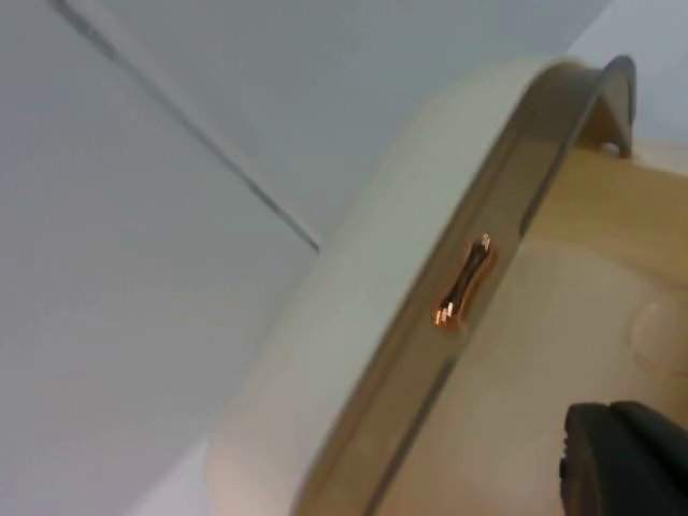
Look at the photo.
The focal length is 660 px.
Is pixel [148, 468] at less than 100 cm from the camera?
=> yes
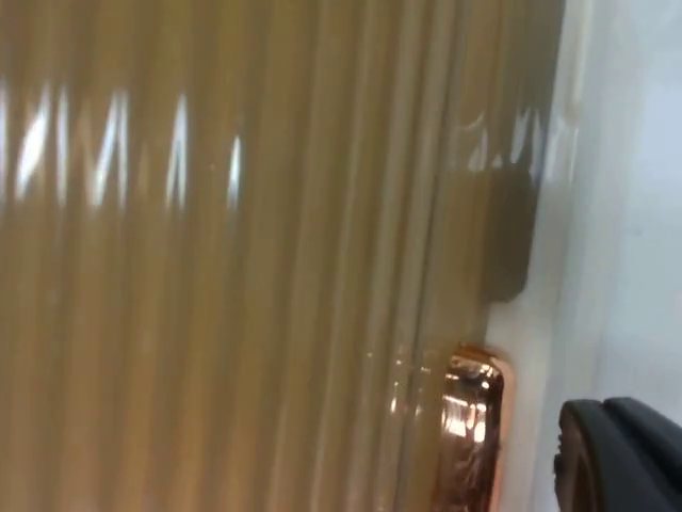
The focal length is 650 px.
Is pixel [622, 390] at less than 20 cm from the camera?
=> no
